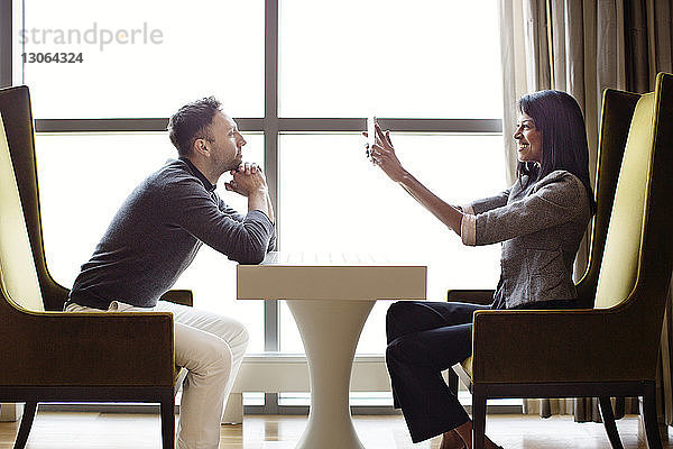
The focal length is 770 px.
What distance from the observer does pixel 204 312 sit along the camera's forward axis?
258 centimetres

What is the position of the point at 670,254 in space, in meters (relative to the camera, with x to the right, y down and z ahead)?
(0.89, 0.08, 2.04)

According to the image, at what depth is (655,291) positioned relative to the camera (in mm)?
2053

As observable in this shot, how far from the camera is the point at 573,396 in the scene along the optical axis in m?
2.07

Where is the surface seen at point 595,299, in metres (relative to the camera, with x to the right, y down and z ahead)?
(0.85, 0.24, 2.51)

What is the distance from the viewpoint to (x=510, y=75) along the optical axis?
3037 mm

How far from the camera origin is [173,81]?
128 inches

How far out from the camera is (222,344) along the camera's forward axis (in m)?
2.17

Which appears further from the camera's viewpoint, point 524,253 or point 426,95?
point 426,95

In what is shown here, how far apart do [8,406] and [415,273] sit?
6.69 feet

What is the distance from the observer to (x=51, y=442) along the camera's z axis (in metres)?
2.80

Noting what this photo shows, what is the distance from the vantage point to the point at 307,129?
126 inches

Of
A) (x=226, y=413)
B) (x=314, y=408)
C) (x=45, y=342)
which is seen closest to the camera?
(x=45, y=342)

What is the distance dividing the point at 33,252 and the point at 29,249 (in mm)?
131

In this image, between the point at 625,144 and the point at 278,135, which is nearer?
the point at 625,144

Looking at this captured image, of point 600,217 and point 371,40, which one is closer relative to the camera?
point 600,217

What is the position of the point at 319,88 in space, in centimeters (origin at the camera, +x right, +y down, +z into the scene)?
(-7, -58, 327)

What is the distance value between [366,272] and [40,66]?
6.80ft

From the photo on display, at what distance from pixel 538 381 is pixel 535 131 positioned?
0.75m

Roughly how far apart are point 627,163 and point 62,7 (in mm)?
2360

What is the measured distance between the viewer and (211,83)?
3.26m

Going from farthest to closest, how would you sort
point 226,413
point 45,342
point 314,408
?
point 226,413
point 314,408
point 45,342

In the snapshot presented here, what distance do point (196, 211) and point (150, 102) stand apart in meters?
1.28
